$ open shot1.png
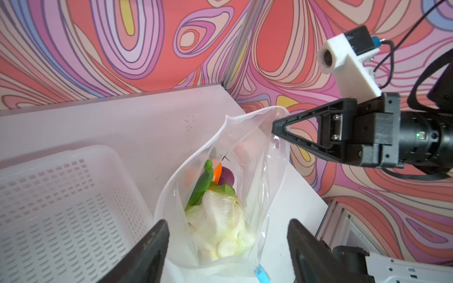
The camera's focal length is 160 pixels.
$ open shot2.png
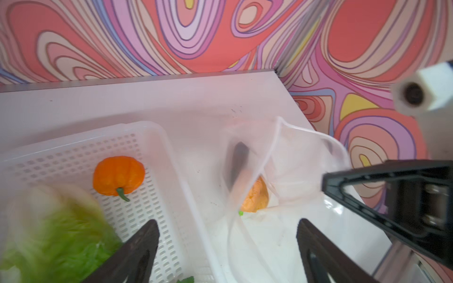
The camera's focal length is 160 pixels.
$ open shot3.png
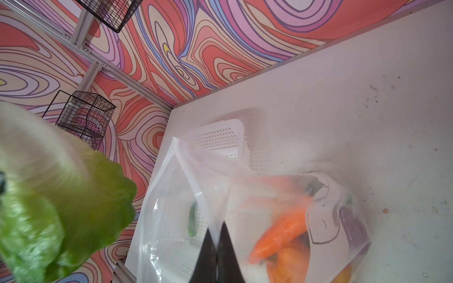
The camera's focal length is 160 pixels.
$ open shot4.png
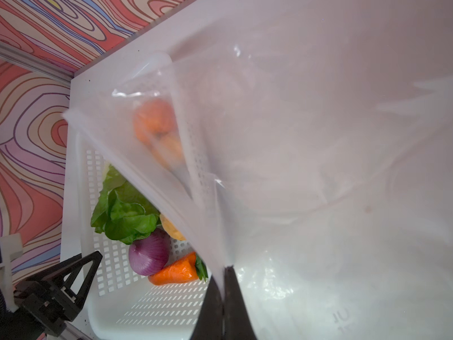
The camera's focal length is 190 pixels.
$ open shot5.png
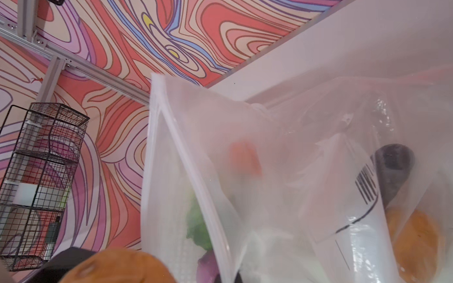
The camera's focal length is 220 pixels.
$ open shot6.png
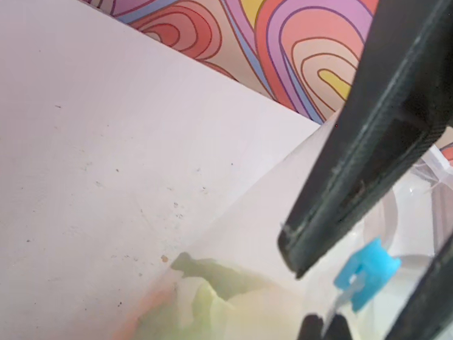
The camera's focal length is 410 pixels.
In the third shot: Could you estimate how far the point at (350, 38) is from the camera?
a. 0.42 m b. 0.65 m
a
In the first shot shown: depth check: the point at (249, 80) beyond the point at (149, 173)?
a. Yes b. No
a
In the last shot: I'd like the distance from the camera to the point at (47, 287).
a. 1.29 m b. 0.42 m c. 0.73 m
b
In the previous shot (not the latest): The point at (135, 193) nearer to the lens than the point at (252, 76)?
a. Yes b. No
b
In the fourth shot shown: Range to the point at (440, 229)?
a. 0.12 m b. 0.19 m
b
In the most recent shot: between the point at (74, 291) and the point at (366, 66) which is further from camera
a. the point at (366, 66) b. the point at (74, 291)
b
